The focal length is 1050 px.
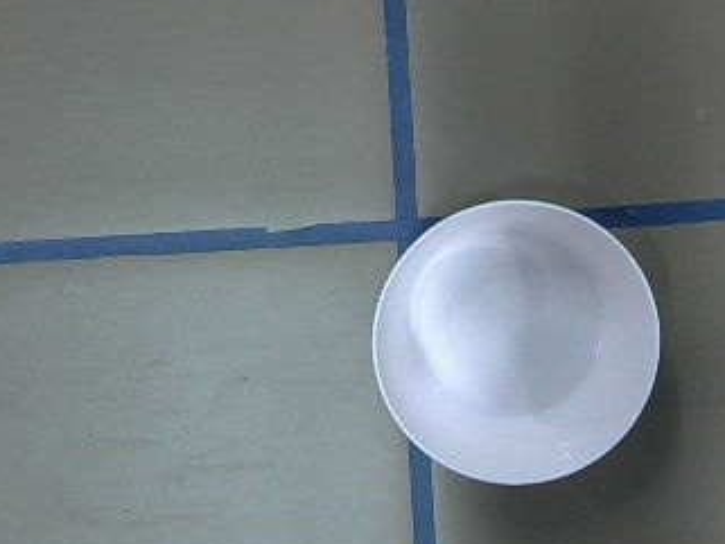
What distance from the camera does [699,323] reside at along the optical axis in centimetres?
47.2

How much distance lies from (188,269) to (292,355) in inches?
2.43

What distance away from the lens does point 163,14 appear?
47.4 centimetres

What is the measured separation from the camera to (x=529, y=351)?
477 mm

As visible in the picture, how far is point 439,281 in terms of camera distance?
477 mm

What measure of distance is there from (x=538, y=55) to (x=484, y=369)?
0.145 m

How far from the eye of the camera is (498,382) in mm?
481

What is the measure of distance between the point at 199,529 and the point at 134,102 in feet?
0.656

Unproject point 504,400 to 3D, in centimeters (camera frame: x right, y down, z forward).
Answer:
(6.5, 5.9, 48.0)

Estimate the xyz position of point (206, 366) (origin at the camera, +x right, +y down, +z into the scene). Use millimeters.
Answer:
(-72, 44, 492)

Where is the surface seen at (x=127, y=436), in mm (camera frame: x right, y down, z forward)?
(-108, 76, 499)

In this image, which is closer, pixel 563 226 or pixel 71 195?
pixel 563 226

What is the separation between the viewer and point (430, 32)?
46.6 centimetres

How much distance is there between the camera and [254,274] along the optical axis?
48.5 cm

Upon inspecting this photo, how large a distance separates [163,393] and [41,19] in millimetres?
179

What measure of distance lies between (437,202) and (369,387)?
0.091m

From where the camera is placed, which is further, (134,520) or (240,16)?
(134,520)

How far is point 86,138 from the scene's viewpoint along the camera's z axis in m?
0.483

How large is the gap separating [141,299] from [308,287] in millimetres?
77

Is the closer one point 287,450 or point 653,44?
point 653,44

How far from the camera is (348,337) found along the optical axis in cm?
48.6
